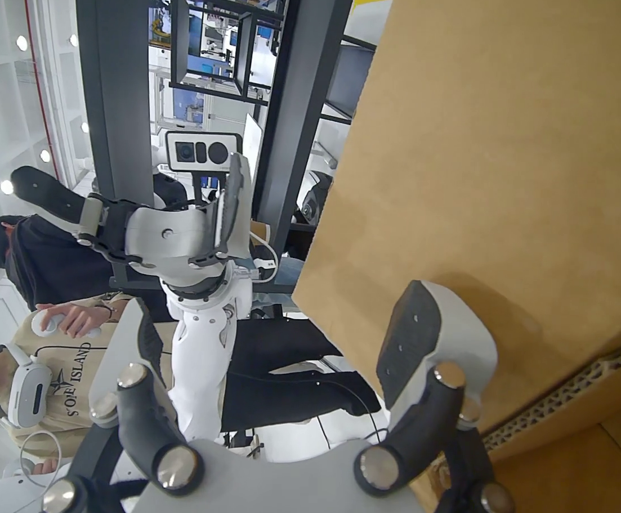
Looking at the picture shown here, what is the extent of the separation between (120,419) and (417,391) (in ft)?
0.26

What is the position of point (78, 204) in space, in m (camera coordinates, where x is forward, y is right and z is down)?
(0.160, -0.149, -0.032)

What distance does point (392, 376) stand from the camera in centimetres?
8.8

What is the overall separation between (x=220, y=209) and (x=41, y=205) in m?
0.10

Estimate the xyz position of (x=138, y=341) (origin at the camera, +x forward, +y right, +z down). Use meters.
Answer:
(0.087, -0.060, 0.030)

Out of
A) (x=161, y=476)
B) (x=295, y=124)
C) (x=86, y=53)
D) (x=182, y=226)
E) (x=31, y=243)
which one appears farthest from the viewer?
(x=31, y=243)

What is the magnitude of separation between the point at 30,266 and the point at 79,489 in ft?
3.18

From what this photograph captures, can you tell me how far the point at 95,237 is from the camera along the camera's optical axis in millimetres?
168

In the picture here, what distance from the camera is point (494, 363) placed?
7.7cm

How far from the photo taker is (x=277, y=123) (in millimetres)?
644

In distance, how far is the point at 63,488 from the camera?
52 mm

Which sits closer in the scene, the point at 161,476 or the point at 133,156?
the point at 161,476

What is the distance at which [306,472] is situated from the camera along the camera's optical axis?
54mm

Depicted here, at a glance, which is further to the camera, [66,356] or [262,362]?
[262,362]

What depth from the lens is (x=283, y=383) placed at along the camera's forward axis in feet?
2.80

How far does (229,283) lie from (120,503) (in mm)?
230

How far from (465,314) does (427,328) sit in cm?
1.2

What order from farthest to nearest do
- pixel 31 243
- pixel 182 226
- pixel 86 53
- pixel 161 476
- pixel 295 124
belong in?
pixel 31 243 > pixel 295 124 > pixel 86 53 > pixel 182 226 > pixel 161 476

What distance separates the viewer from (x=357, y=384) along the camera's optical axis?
98.7cm

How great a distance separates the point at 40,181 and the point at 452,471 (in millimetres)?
230

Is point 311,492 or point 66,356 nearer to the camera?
point 311,492

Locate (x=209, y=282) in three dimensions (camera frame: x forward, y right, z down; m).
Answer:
(0.243, -0.096, 0.028)

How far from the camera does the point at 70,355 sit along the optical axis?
0.58 m
